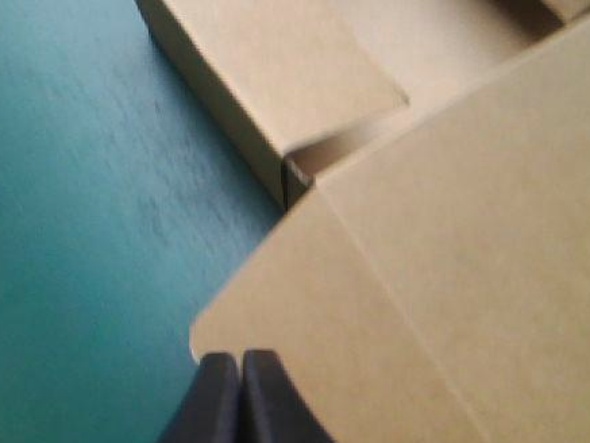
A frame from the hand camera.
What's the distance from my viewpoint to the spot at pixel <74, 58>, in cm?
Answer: 47.2 centimeters
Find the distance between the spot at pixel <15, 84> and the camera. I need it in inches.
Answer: 18.3 inches
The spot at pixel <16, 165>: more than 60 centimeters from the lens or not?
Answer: No
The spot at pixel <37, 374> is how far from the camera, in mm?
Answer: 399 millimeters
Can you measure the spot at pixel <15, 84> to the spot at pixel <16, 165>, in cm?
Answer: 6.4 centimeters
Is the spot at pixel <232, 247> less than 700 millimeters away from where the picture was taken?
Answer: Yes
